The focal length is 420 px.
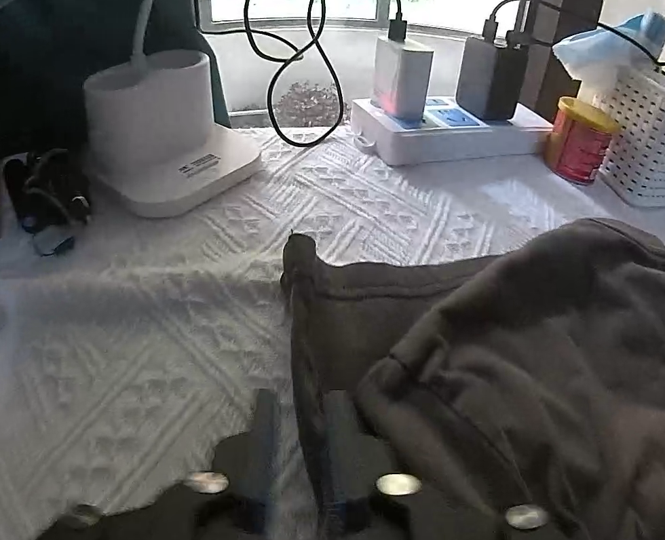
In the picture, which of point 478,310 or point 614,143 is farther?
point 614,143

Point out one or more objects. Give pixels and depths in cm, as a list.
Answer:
- white bumpy tablecloth [140, 365]: 16.0 cm
- small shirt [561, 393]: 15.0 cm

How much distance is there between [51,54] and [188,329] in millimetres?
211

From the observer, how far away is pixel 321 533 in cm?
12.2

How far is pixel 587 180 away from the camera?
0.315 m

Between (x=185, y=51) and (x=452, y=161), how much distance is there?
0.215 m

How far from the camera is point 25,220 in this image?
0.202 meters

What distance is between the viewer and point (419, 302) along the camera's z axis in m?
0.181

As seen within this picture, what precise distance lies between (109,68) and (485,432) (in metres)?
0.289

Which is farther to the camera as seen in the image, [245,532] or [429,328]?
[429,328]

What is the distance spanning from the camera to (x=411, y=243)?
0.235m

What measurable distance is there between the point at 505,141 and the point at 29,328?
0.361 metres

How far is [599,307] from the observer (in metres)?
0.189

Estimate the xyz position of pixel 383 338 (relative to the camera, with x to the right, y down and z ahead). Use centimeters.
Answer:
(2.0, 2.7, 16.5)

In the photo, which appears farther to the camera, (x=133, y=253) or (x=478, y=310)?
(x=133, y=253)

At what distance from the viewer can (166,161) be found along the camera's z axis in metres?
0.251

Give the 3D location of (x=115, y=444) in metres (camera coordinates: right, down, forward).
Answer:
(-0.082, 0.066, 0.134)

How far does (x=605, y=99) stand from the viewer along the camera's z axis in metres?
0.304
